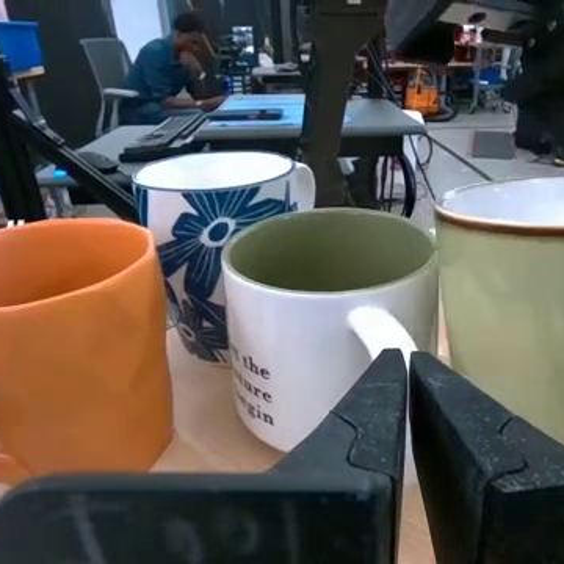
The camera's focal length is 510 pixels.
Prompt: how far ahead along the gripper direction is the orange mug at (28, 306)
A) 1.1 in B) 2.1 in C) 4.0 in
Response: B

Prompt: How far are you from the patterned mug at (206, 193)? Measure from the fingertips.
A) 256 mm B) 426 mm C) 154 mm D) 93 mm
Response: C

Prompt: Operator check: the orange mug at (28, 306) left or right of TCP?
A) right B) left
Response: B

